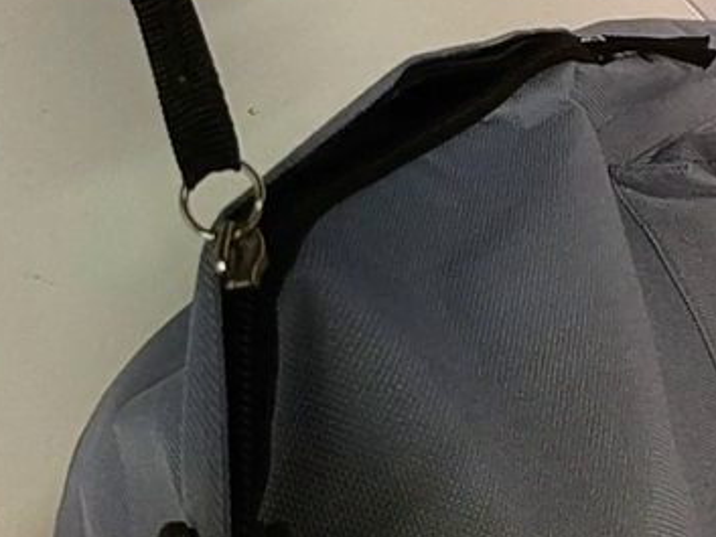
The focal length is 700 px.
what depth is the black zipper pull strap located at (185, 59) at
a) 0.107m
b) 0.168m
a
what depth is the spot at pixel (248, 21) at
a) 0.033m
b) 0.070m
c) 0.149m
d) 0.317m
d
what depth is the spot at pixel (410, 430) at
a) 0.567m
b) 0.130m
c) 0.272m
b
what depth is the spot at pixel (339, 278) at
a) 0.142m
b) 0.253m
a
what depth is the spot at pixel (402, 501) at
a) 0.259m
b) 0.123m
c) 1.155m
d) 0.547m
b
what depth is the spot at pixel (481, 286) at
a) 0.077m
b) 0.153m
b
